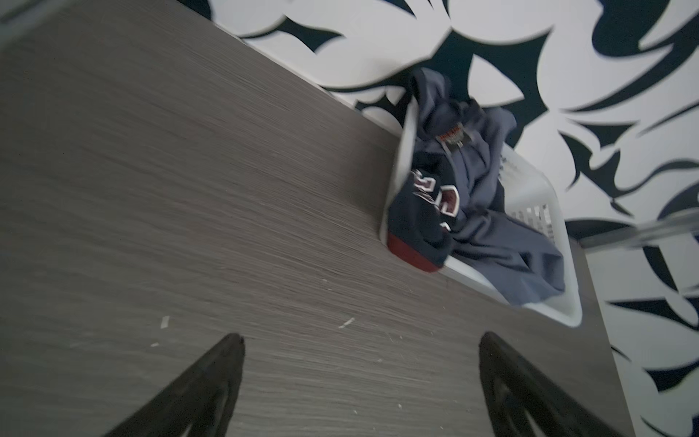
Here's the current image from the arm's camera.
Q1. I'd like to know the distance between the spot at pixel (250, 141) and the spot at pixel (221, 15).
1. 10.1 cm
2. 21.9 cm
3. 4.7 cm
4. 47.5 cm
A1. 2. 21.9 cm

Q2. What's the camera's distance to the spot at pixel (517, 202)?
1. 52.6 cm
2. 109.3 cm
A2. 1. 52.6 cm

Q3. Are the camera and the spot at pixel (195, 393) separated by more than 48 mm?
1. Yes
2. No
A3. 1. Yes

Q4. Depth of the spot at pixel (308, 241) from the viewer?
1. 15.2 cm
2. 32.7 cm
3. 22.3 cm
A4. 2. 32.7 cm

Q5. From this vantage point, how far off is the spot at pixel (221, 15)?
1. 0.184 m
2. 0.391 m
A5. 2. 0.391 m

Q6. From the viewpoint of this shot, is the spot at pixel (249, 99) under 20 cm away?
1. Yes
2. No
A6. 2. No

